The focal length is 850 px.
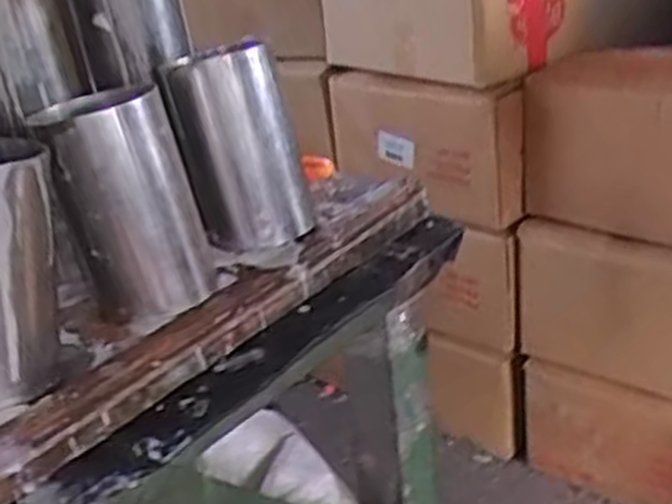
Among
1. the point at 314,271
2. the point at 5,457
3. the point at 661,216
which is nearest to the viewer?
the point at 5,457

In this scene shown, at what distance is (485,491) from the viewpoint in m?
1.382

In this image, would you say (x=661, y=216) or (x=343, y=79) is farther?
(x=343, y=79)

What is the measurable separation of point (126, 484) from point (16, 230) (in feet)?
0.439

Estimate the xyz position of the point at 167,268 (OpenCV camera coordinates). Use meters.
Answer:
(-0.096, 0.010, 0.488)

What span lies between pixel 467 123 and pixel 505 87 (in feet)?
0.255

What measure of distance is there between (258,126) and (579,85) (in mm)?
784

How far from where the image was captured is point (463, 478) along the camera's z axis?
1413 mm

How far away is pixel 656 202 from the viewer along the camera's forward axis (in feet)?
3.901

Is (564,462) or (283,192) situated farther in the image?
(564,462)

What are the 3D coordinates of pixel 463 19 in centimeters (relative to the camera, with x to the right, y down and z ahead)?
(22.0, -40.0, 145.7)

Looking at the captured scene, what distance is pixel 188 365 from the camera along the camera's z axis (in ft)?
1.557

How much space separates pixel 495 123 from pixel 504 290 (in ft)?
0.894

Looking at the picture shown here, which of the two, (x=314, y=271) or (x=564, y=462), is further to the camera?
(x=564, y=462)

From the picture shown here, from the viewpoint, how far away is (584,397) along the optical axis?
130.6 cm

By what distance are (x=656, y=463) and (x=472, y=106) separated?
60.3 centimetres

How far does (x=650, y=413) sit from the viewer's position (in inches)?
48.89

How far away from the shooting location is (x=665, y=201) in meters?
1.187

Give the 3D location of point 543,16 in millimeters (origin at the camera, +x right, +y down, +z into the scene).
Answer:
(322, -364, 1305)

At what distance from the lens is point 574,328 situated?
127.4 cm

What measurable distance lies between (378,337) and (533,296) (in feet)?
2.423

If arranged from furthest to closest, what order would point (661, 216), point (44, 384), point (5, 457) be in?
point (661, 216) > point (44, 384) > point (5, 457)

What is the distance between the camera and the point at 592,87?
117.5cm
